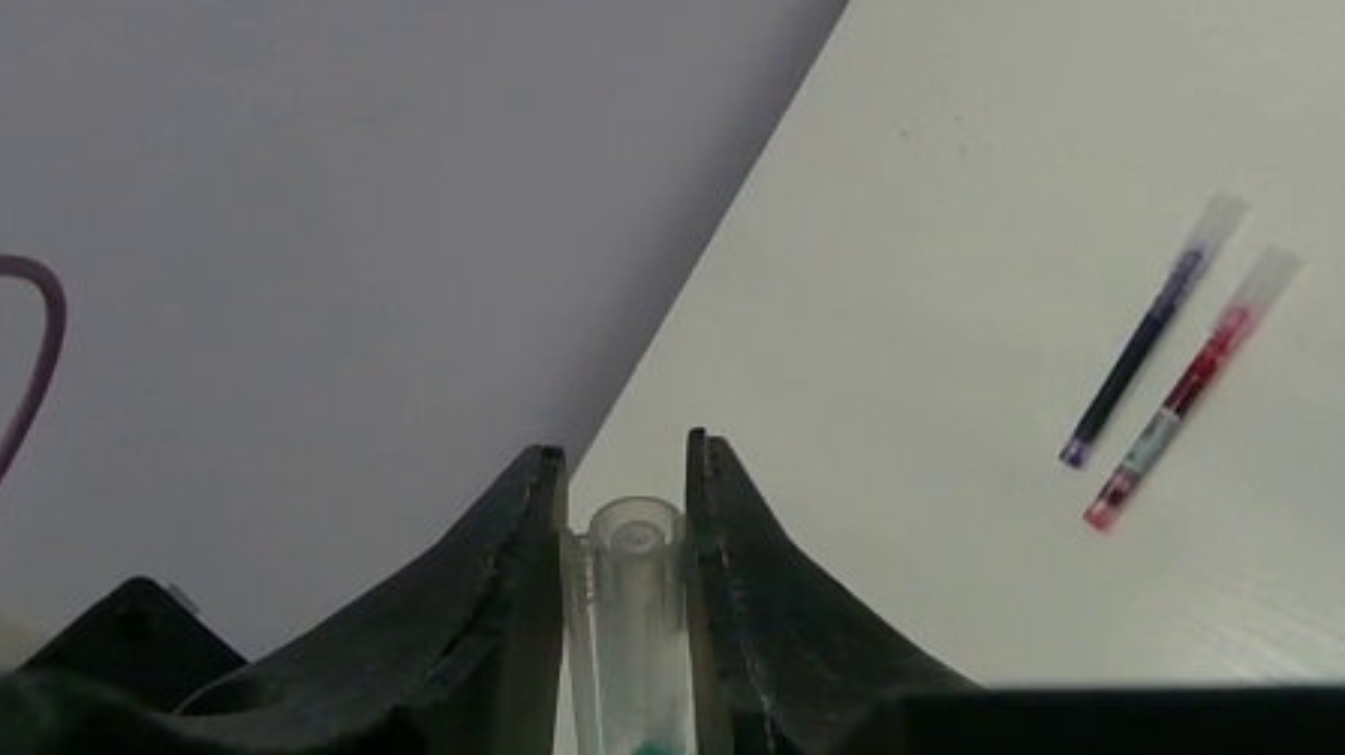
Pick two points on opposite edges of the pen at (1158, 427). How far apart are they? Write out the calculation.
True size ≈ 14.0 cm
Edge pixels: (1088, 523), (1286, 254)
Size in the image = √((1286 − 1088)² + (523 − 254)²) = 334 px
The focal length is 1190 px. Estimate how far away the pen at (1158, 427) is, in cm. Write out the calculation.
Distance from the camera = focal length × true size / size in the image = 1190 × 14.0 / 334 = 49.9 cm
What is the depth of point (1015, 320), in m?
0.58
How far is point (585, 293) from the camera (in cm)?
81.1
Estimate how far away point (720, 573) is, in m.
0.10
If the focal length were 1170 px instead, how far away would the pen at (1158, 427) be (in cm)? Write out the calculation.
Distance from the camera = focal length × true size / size in the image = 1170 × 14.0 / 334 = 49.0 cm
